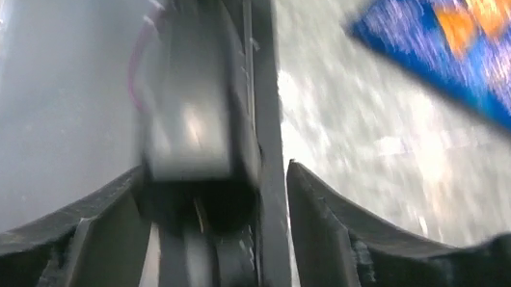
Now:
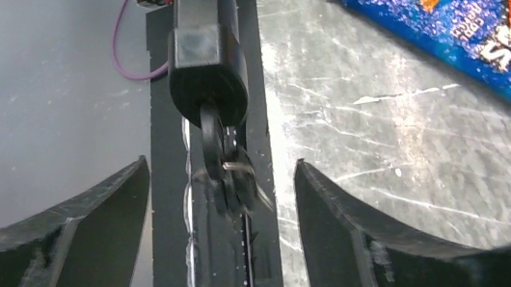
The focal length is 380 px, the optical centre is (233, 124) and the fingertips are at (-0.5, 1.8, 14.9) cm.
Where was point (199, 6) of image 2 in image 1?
[195, 73]
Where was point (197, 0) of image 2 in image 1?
[193, 65]
